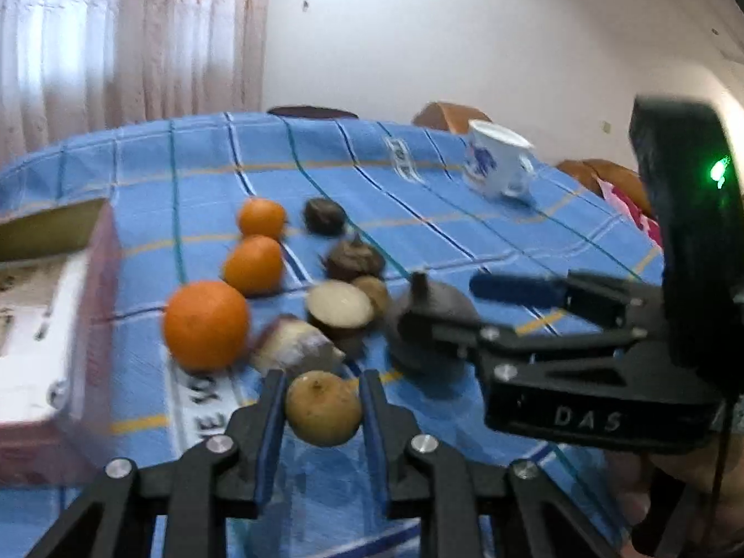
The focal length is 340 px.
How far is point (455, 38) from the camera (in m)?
1.81
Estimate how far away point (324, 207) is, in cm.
27.6
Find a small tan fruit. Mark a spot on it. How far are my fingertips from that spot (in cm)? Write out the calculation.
Where the fingertips would meet: pixel (322, 383), depth: about 13.1 cm
Small tan fruit: pixel (325, 414), depth: about 10.2 cm
Ahead = object depth - fingertip depth = 10.2 - 13.1 = -2.9 cm
Right of the fingertips: about 0.1 cm
Down from the fingertips: about 0.3 cm
Total distance = sqrt(ahead^2 + right^2 + down^2) = sqrt((-2.9)^2 + 0.1^2 + 0.3^2) = 2.9 cm
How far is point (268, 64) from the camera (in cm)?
210.8
